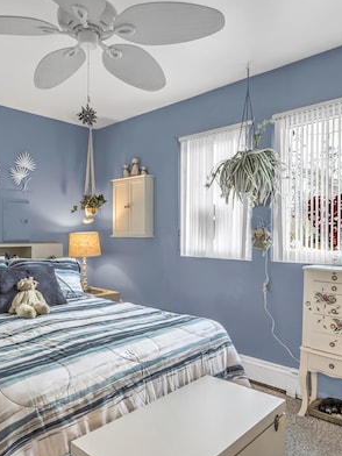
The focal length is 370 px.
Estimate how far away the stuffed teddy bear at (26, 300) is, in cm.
263.1
